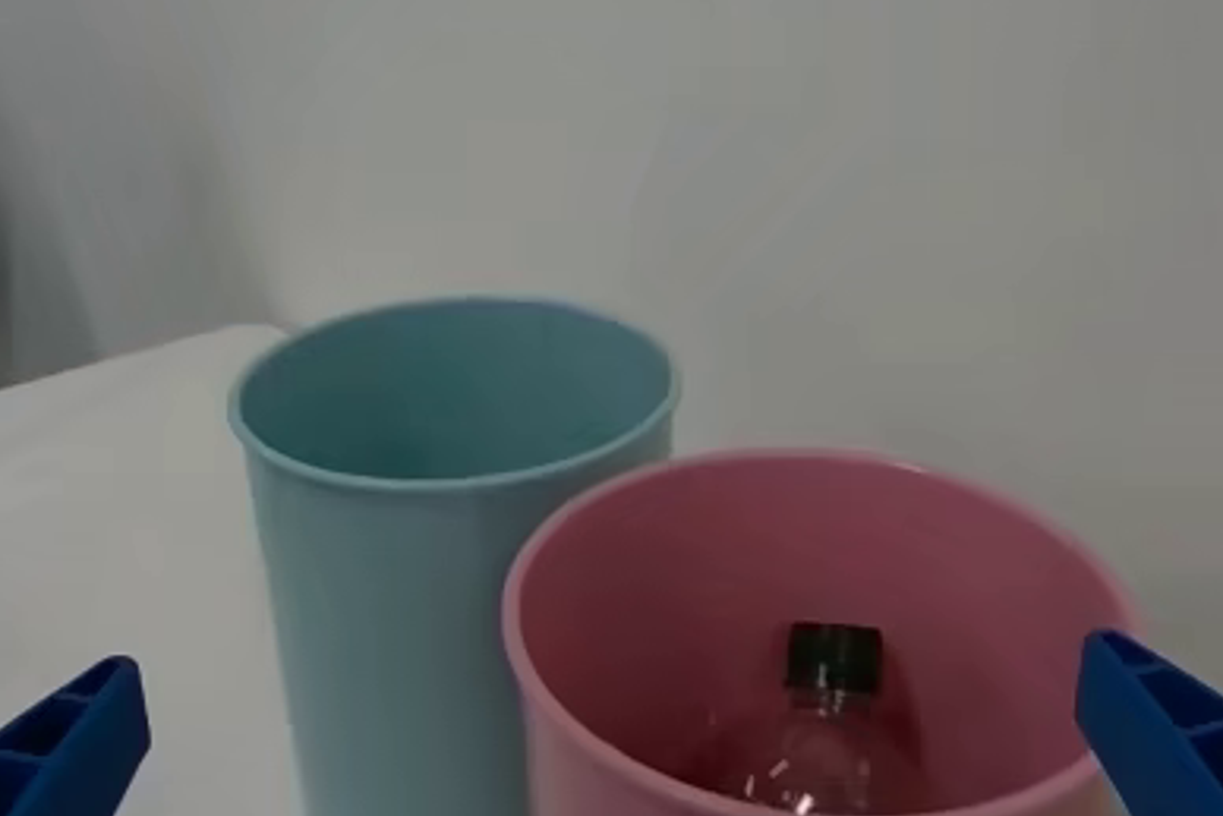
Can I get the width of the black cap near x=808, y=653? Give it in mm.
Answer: 28mm
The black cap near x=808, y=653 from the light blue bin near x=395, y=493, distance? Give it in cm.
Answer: 13.8cm
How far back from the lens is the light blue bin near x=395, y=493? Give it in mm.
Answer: 382mm
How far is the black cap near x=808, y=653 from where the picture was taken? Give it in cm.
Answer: 38.9cm
